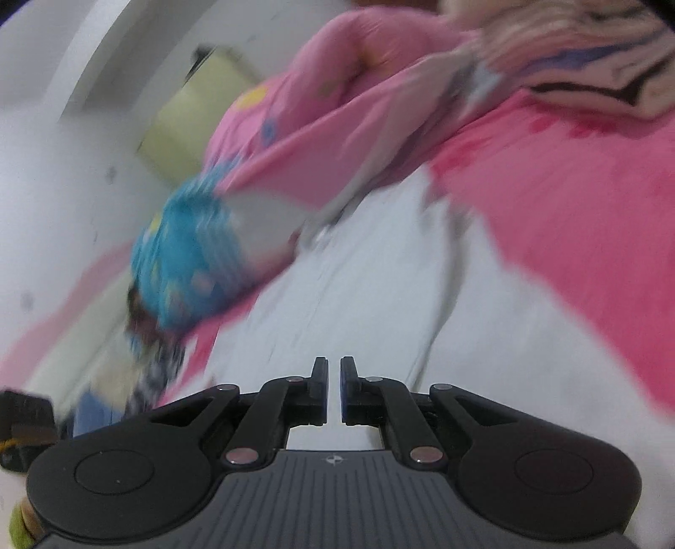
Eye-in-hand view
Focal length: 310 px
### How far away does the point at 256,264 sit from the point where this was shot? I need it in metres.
around 0.593 metres

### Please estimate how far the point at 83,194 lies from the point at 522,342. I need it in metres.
around 2.210 metres

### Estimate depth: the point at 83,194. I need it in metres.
around 1.444 metres

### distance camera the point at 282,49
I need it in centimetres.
around 186.5 centimetres

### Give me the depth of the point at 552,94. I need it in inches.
around 10.8 inches

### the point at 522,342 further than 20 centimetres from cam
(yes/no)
no

